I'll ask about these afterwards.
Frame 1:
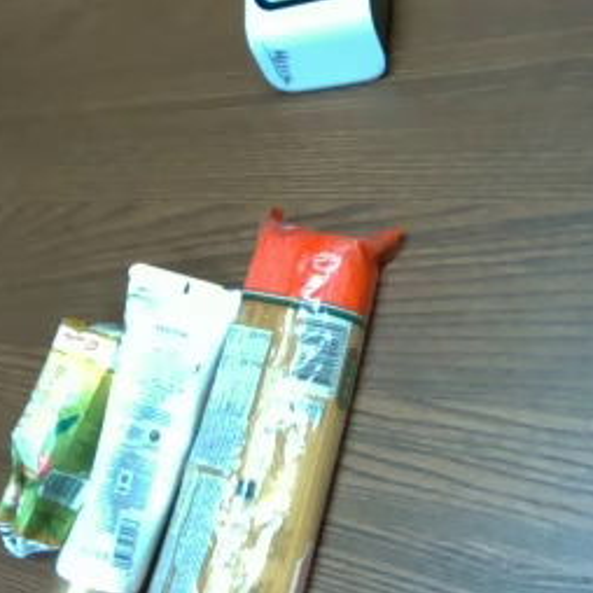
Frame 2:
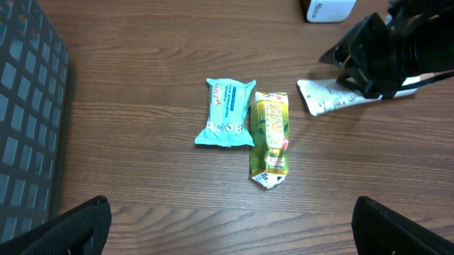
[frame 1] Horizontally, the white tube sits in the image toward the left.
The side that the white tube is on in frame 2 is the right.
